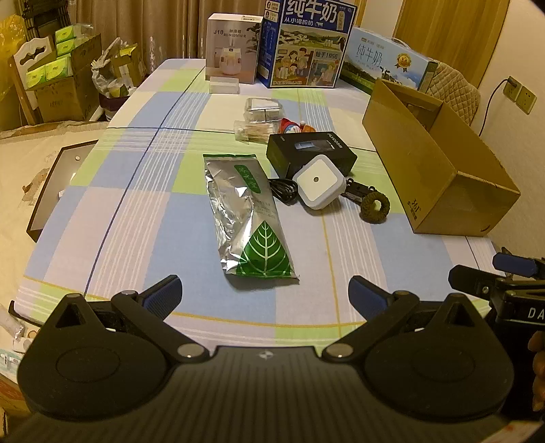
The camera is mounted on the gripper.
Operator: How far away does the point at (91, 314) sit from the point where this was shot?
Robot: about 66 mm
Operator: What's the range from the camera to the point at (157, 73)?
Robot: about 611 mm
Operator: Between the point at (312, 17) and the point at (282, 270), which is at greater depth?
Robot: the point at (312, 17)
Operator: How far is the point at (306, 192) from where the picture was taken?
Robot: about 344 mm
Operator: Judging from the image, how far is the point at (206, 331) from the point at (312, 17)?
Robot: about 664 mm
